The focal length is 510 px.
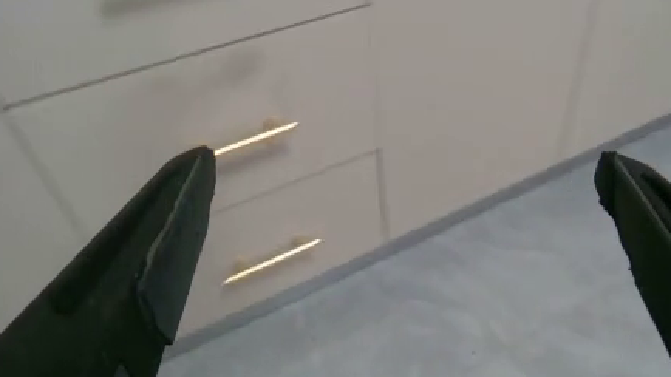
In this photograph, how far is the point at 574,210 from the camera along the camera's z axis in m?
1.02

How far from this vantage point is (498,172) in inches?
37.04

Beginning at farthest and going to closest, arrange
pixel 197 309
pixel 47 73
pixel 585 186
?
pixel 585 186 > pixel 197 309 > pixel 47 73

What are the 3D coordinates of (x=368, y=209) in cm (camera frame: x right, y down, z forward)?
(5.5, 3.4, 81.6)

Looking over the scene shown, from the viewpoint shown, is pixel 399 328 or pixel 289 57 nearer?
pixel 289 57

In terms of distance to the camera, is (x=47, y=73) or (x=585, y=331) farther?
(x=585, y=331)

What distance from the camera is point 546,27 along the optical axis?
77.3 centimetres

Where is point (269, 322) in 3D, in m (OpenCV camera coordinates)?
(-0.114, 0.236, 0.909)

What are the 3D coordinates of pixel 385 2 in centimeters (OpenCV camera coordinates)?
(6.3, -23.2, 62.0)

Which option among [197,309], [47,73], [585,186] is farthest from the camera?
[585,186]

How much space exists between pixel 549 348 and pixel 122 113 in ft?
2.37

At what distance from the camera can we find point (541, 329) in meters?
0.84

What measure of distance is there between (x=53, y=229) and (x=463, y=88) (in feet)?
1.90

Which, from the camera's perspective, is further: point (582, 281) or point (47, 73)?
point (582, 281)

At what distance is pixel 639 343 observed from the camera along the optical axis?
808 millimetres

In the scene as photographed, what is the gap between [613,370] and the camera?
2.561 feet

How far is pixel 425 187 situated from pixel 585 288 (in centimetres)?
35.0

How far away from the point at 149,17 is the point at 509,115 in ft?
1.97

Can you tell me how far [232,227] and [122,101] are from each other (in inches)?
9.21

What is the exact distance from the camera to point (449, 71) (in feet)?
2.41

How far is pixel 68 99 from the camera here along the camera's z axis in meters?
0.52

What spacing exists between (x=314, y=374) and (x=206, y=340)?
0.20m

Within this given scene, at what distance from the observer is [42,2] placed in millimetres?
463
